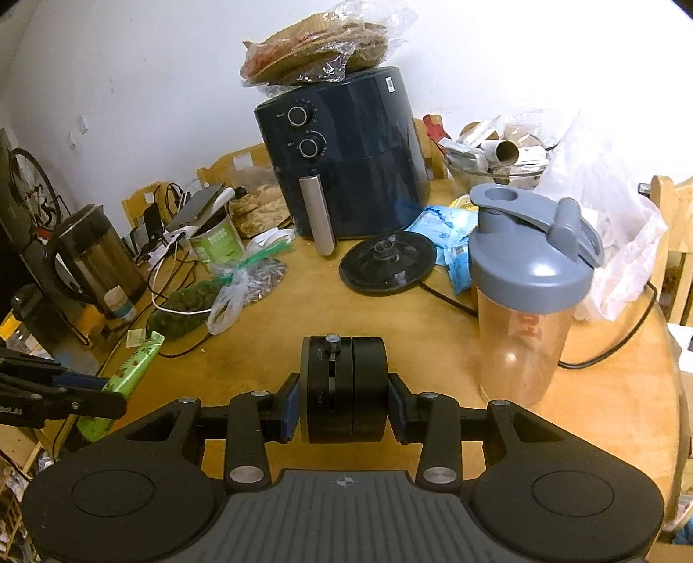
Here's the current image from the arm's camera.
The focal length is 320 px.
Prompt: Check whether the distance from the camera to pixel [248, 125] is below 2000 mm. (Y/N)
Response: Y

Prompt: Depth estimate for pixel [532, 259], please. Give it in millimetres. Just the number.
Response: 164

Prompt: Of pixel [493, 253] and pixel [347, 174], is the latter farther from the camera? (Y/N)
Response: Y

